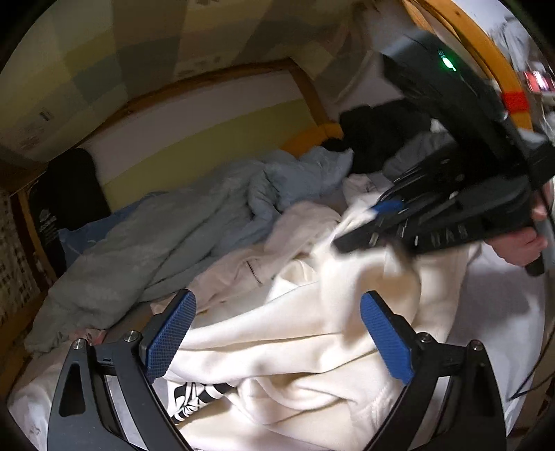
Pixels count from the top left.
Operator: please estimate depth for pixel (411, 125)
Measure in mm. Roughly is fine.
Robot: 696 mm
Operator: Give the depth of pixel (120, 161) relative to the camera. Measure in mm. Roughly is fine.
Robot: 881 mm
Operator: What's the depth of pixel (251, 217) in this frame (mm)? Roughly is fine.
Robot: 780 mm
